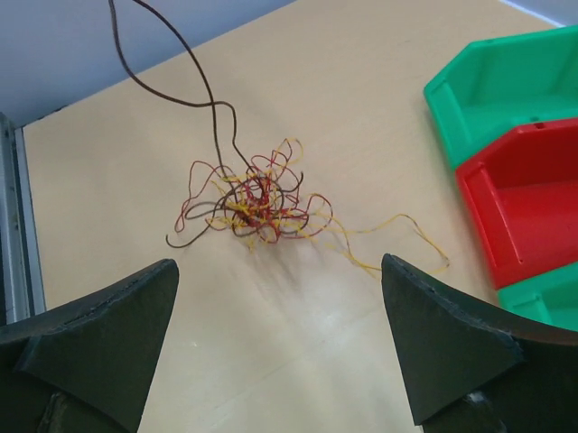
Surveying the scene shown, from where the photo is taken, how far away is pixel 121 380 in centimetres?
10.0

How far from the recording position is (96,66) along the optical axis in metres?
0.571

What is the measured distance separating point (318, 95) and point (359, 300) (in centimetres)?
28.1

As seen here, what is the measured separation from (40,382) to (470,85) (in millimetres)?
441

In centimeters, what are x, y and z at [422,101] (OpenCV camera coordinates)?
(16.0, -14.3, 43.2)

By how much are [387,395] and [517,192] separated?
0.229 meters

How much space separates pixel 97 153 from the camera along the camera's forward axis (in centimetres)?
47.6

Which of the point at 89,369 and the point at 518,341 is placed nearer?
the point at 518,341

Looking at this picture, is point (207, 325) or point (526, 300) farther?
point (207, 325)

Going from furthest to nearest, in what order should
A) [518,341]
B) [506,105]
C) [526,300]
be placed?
[506,105], [526,300], [518,341]

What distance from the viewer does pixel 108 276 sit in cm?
37.0

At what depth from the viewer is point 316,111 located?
451 mm

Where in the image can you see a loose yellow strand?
(422, 235)

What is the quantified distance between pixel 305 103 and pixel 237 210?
0.591 ft

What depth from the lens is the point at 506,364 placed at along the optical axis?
6.4 cm

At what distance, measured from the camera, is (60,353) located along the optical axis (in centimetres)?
7.4

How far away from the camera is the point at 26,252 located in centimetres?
40.9

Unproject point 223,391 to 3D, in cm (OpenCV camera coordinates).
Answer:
(-5.6, 14.2, 29.3)
